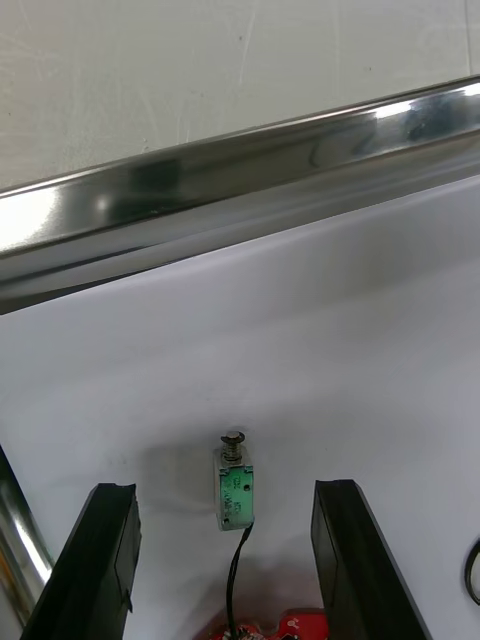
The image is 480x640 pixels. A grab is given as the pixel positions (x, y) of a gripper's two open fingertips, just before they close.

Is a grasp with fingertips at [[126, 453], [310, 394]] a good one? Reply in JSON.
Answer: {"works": false, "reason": "slips"}

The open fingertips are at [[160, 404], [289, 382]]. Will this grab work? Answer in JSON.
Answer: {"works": false, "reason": "misses"}

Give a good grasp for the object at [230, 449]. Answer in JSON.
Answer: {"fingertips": [[180, 479], [283, 467]]}

